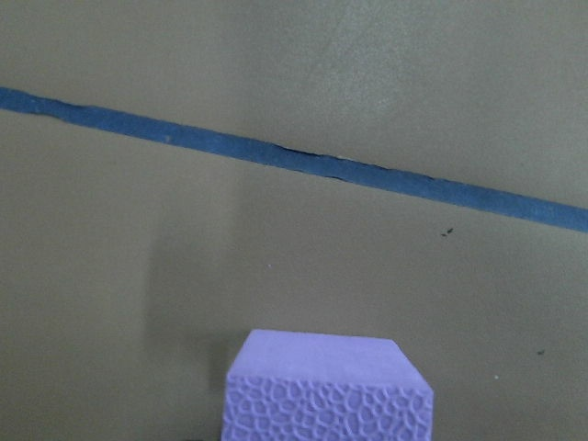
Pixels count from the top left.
Question: Estimate how far from the lens the point at (513,350) is. Use metres.
Answer: 0.181 m

Question: Distance from camera: which is greater, the point at (280,350) or the point at (91,113)?
Answer: the point at (91,113)

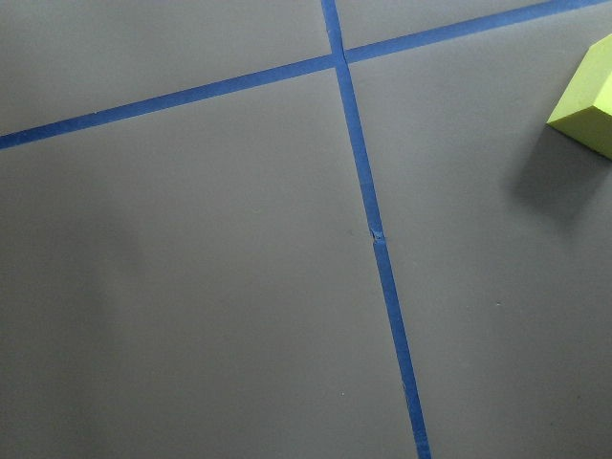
Question: Estimate how far from the lens the point at (573,142) is. Use metres.
Answer: 0.322 m

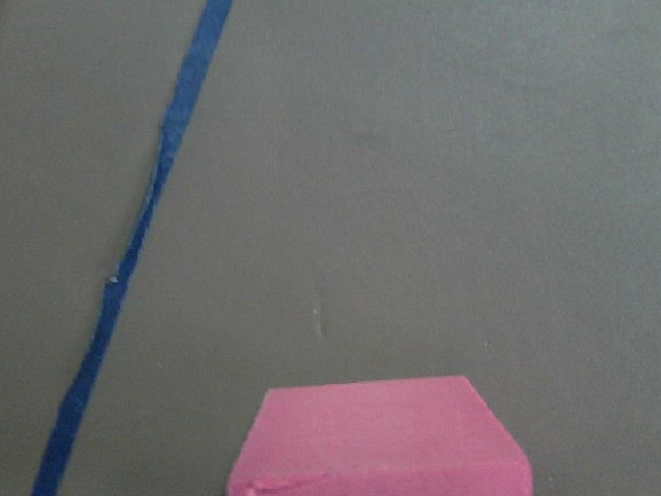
Question: Estimate how far from the lens the point at (414,448) is. Use metres.
Answer: 0.127 m

